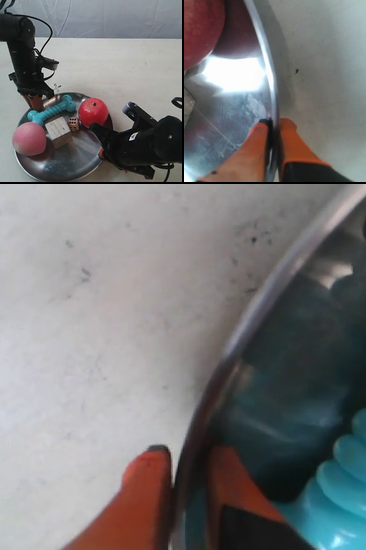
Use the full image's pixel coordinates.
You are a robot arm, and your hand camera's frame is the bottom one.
**Tell me the distance between the camera and point (289, 438). (Unit: inches)**
4.6 inches

**Guess how far point (286, 198) is from the lens. (Unit: inches)**
4.6 inches

**How far is it from point (289, 438) over to point (48, 527) (inches)?**
3.8 inches

